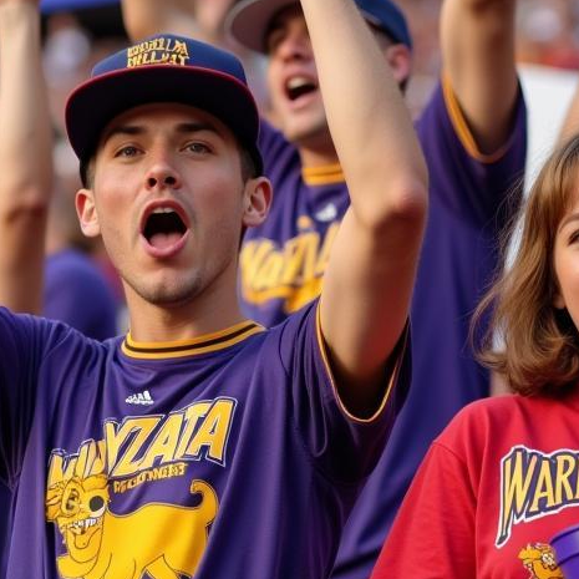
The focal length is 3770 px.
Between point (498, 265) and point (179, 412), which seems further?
point (498, 265)

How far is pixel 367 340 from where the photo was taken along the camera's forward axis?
5.07m

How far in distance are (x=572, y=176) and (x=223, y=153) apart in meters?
0.63

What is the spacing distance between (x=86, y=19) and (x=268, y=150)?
99.9ft

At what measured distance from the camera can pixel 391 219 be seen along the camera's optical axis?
4.96 meters

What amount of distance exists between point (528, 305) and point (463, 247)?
1732 millimetres

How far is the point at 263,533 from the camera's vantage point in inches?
205

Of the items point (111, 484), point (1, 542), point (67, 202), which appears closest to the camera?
point (111, 484)

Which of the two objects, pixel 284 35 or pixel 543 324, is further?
pixel 284 35

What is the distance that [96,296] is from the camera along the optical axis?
29.5 ft

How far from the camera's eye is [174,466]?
17.5 ft

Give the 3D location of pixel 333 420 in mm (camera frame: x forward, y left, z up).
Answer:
(5216, -60, -180)

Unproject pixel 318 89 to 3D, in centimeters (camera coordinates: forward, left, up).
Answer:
(774, -6, 41)

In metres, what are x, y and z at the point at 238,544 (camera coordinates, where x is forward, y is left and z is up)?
(5.20, 0.07, -0.35)

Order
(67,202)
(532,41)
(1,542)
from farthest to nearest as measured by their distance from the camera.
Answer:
(532,41), (67,202), (1,542)

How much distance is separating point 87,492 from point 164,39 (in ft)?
2.81

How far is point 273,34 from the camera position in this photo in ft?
26.9

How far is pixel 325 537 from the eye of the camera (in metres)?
5.41

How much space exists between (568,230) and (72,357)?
886 millimetres

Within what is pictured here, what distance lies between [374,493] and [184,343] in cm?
117

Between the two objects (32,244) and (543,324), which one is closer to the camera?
(543,324)

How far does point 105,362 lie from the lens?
580 cm

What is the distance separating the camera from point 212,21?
10.7 m
